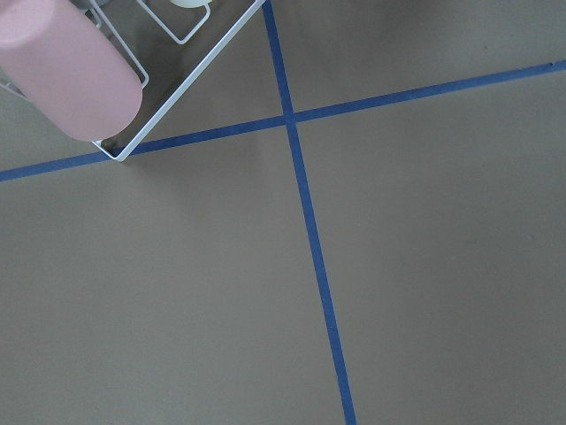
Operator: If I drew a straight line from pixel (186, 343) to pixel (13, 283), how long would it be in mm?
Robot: 176 millimetres.
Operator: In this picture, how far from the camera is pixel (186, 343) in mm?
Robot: 393 millimetres.
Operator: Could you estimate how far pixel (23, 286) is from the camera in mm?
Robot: 395 millimetres.
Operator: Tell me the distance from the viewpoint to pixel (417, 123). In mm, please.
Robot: 402 millimetres.
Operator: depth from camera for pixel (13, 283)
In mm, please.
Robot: 395 millimetres.
